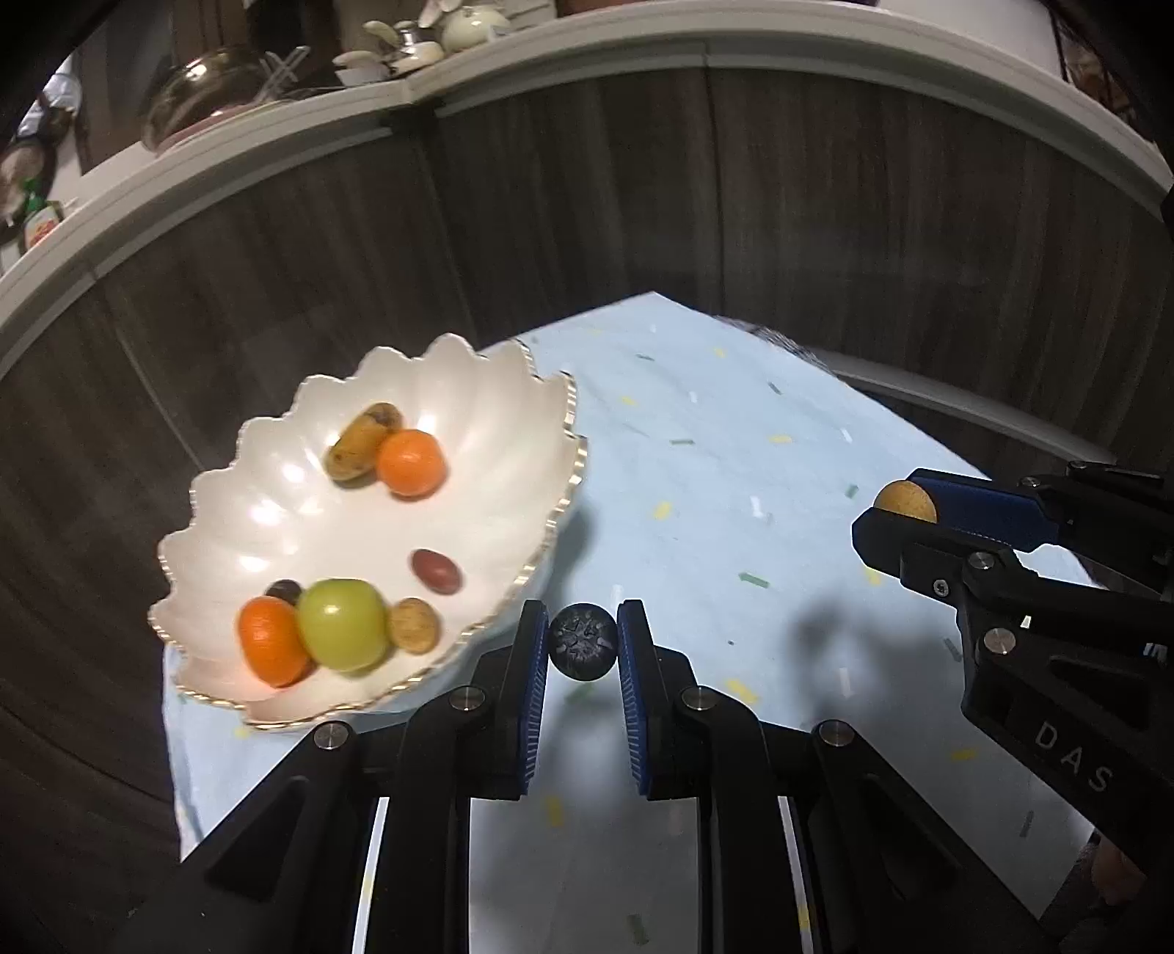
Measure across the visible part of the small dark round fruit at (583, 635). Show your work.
Physical size ≈ 2.2 cm
Opposite edges: (583, 603), (583, 682)
Size in pixels = 682 − 603 = 79 px
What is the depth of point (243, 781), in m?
0.157
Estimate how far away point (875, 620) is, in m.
0.183
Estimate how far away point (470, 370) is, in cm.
30.2
